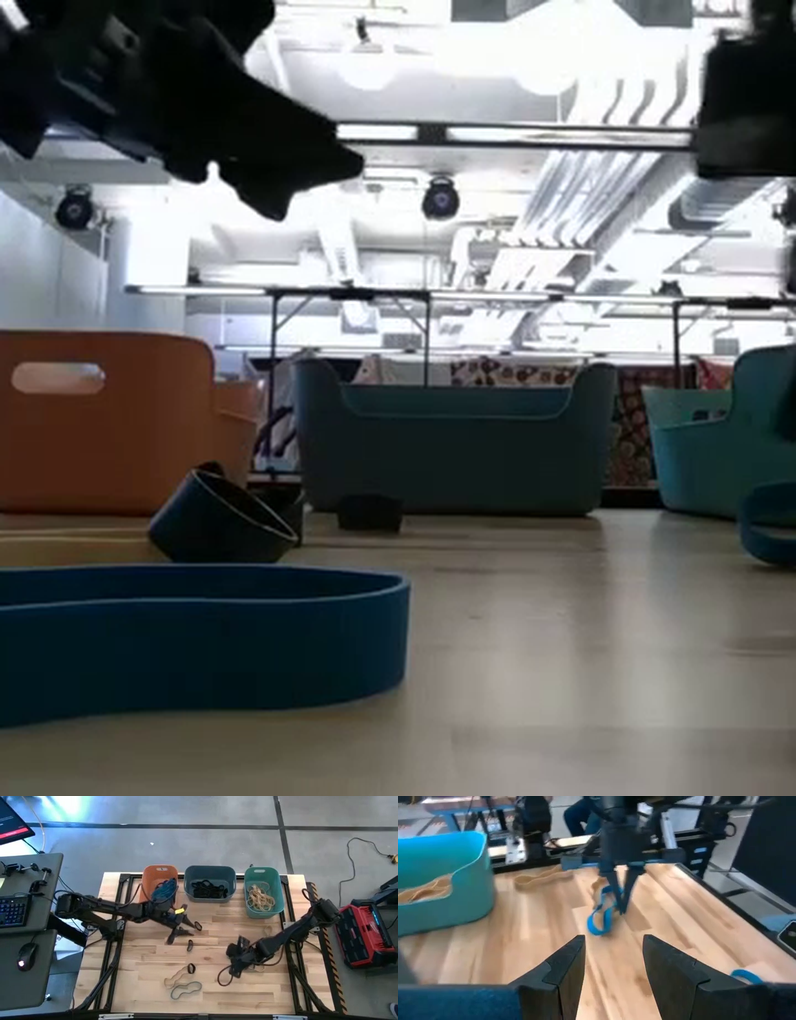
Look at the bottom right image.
Input: On which side, left or right, of the fingers is the teal basket at pixel <441, 883>?
Output: To center on the teal basket at pixel <441, 883>, the arm must translate left.
Input: Robot self-check: advance 40 centimeters in gripper direction; still short of the teal basket at pixel <441, 883>? (Y/N)
Output: N.
